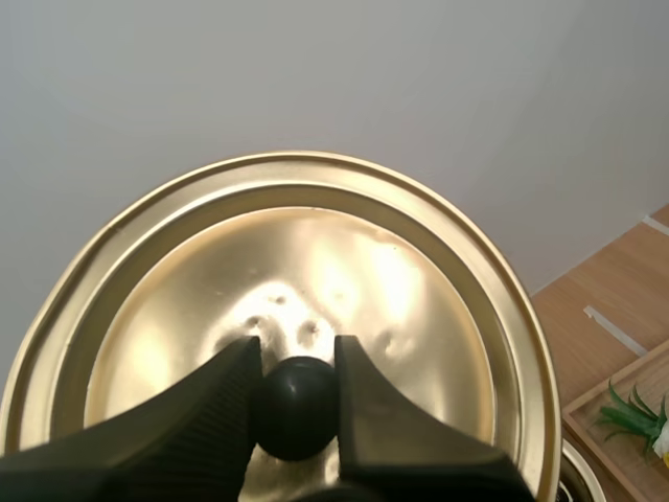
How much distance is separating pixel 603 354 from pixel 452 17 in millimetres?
439

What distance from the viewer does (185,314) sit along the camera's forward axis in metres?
0.139

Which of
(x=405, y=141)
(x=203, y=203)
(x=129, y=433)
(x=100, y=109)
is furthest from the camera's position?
(x=405, y=141)

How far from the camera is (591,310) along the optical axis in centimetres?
54.2

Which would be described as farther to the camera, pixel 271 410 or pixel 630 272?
pixel 630 272

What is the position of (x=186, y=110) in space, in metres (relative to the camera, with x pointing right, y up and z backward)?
(-0.100, 0.089, -0.260)

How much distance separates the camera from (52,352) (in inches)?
4.94

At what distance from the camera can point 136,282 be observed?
0.140m

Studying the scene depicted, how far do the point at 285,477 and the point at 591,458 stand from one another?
1.476ft

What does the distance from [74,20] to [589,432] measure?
58.2 cm

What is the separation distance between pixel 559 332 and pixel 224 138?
0.494m

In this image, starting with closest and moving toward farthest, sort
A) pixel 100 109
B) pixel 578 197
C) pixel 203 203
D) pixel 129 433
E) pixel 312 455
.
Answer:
pixel 129 433 → pixel 312 455 → pixel 203 203 → pixel 100 109 → pixel 578 197

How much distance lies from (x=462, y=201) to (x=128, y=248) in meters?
0.349

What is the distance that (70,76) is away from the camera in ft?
0.742

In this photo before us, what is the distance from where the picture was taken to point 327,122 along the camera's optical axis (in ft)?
1.004

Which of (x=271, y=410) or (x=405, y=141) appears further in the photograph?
(x=405, y=141)

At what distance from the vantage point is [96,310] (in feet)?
0.434

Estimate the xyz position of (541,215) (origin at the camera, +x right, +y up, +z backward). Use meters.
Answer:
(0.244, 0.039, -0.492)

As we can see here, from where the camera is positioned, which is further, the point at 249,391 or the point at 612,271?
the point at 612,271

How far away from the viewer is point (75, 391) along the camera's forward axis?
0.128 meters

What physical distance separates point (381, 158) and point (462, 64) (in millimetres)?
98

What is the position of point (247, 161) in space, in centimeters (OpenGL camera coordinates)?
(-3.3, 3.1, -14.3)

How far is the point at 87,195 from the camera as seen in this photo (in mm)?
265
